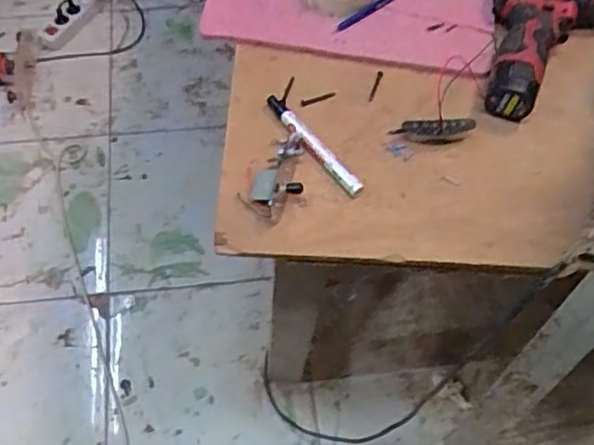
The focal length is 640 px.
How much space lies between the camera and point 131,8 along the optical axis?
64.03 inches

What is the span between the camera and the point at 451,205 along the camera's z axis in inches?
24.94

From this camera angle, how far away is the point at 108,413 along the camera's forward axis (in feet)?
3.982

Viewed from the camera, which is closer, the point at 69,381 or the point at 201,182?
the point at 69,381

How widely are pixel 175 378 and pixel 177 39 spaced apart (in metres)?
0.854

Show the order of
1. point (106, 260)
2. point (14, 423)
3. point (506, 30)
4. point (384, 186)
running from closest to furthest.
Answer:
point (384, 186) → point (506, 30) → point (14, 423) → point (106, 260)

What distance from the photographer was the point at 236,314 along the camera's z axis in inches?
51.56

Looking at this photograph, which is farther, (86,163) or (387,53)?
(86,163)

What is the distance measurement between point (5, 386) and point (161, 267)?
0.375 metres

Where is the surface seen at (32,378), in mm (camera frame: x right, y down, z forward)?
(-514, 304, 1236)

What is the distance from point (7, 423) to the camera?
47.17 inches

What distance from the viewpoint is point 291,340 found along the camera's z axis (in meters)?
1.011

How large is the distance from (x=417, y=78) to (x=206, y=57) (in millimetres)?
1006

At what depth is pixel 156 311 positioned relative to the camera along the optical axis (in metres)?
1.310

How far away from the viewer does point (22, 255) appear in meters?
1.347

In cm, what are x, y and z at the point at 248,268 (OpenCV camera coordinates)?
(-10.2, 9.6, 134.8)

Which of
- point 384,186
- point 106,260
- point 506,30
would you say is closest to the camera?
point 384,186

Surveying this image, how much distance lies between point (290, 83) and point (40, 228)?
90.2cm

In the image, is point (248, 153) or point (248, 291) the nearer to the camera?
point (248, 153)

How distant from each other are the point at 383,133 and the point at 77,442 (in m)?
0.873

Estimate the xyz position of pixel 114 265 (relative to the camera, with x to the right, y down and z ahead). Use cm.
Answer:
(-38.4, 9.1, 134.6)

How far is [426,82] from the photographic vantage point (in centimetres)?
69.9

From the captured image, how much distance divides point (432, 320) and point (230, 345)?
419mm
